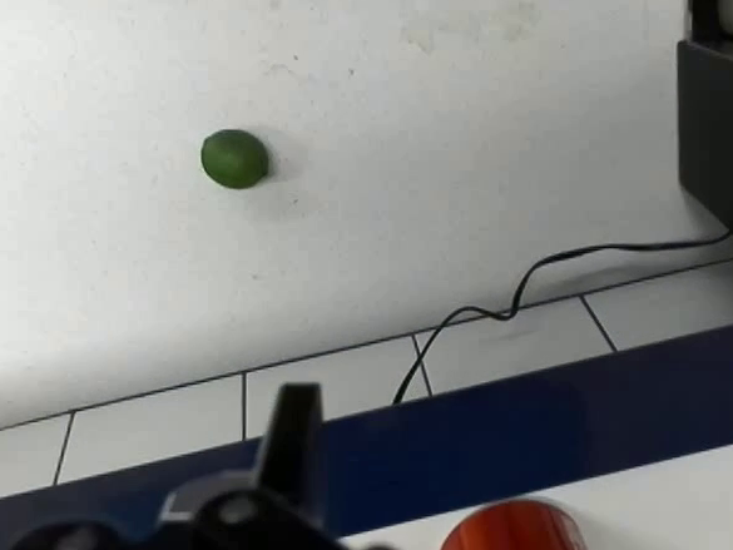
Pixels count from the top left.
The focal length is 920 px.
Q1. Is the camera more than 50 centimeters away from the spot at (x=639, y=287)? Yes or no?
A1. Yes

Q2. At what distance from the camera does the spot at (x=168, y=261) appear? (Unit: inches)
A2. 38.9

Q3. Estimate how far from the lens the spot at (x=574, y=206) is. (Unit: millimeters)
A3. 1007

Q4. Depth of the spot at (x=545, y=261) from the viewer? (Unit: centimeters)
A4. 103.5

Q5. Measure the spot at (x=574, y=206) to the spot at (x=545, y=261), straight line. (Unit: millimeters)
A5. 71

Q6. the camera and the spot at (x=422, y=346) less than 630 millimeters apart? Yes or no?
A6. No

